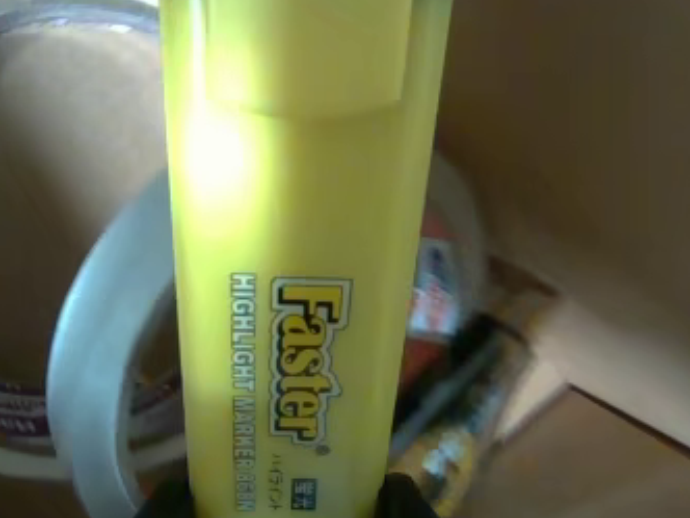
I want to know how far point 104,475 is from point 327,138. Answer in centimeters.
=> 6.8
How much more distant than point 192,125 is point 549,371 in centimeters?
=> 12.4
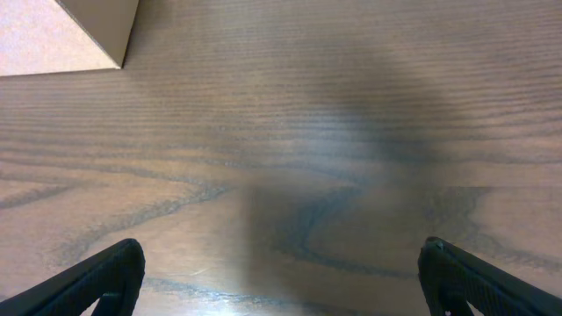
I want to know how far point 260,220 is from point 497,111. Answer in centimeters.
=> 17.3
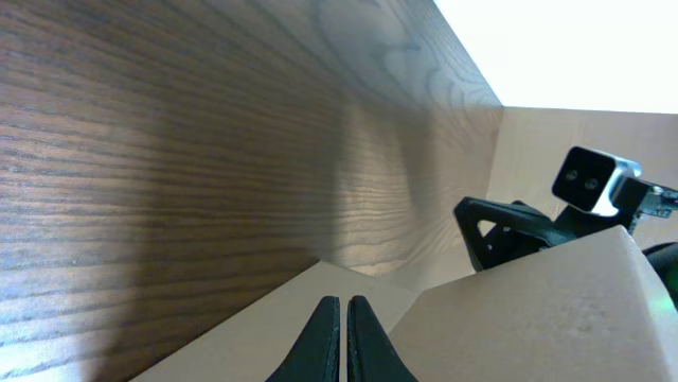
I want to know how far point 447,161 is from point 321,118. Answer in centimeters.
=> 36.9
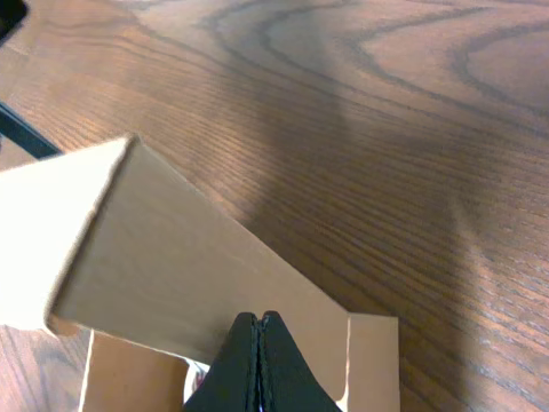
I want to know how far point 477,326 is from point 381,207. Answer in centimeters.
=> 9.7
